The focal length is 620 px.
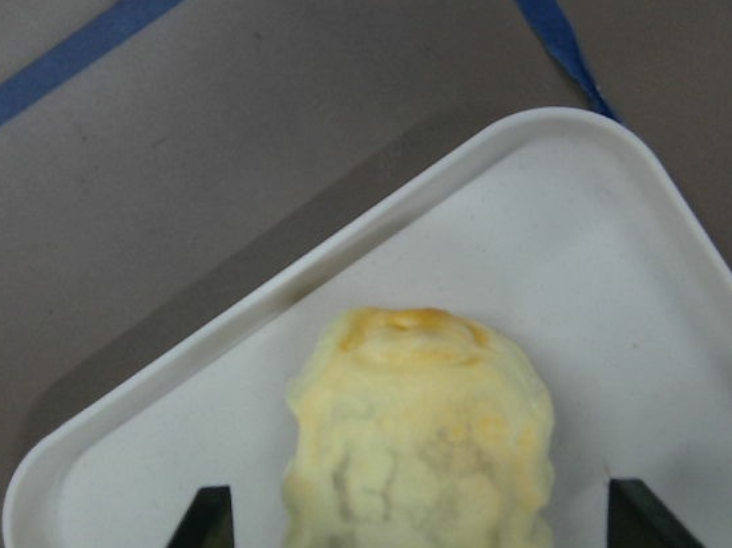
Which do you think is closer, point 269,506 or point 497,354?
point 497,354

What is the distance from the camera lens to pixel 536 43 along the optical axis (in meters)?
0.18

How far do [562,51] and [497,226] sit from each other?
0.05m

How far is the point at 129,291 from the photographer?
187mm

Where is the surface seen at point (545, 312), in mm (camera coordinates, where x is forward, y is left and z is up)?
(182, -53, -11)

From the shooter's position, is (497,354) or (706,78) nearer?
(497,354)

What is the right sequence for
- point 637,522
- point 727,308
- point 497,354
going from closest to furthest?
point 637,522, point 497,354, point 727,308

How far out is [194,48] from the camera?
18.0 centimetres

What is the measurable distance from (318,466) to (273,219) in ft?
0.24

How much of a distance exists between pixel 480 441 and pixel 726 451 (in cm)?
9.3

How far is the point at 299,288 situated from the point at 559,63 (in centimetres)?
10.0

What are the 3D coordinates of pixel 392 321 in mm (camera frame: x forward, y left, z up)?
(157, -7, -12)

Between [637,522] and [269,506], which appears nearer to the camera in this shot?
[637,522]

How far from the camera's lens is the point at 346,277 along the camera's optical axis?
183 millimetres

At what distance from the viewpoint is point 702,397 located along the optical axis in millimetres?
183

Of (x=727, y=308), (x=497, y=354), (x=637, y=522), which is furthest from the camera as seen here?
(x=727, y=308)

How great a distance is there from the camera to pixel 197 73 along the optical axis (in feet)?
0.59

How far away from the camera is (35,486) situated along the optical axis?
185 mm

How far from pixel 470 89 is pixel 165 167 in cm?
9.3

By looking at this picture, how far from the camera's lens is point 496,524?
0.14 meters

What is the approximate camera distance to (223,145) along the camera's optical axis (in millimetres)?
183

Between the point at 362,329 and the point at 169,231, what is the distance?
0.229 ft

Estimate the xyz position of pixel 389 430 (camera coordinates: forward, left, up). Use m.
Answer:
(0.146, -0.006, -0.037)
